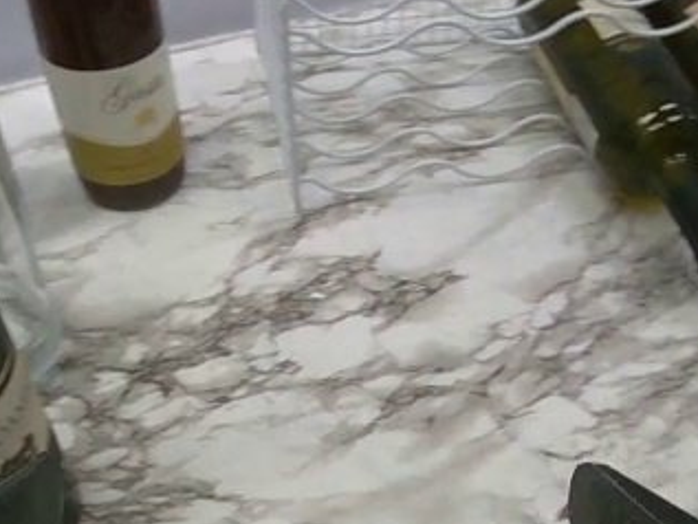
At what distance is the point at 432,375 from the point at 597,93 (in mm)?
225

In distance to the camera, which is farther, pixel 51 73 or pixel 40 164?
pixel 40 164

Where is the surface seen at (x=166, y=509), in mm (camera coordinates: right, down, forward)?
(-90, 122, 415)

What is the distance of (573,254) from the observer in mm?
550

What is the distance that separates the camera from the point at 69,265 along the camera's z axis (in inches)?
21.46

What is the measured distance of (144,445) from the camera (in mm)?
443

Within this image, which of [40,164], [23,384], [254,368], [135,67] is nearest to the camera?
[23,384]

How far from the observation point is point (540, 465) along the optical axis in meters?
0.43

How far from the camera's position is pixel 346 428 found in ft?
1.48

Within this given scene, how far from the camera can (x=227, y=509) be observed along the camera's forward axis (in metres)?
0.41

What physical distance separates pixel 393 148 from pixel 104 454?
0.31 metres

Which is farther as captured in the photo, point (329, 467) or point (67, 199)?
point (67, 199)

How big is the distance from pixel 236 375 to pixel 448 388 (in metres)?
0.12

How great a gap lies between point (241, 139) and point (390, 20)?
0.657 ft

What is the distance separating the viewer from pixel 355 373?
479 mm

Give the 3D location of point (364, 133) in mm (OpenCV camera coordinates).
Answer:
(11, -92, 645)

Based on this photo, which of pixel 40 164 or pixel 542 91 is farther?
pixel 542 91

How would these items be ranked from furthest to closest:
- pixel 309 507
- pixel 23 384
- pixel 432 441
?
pixel 432 441
pixel 309 507
pixel 23 384

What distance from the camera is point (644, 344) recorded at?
19.44 inches

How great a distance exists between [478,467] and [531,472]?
0.03 m

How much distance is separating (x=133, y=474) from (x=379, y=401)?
135mm

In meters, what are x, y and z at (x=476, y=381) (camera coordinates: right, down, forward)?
(0.071, 0.067, 0.473)

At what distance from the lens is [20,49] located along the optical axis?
0.70 metres
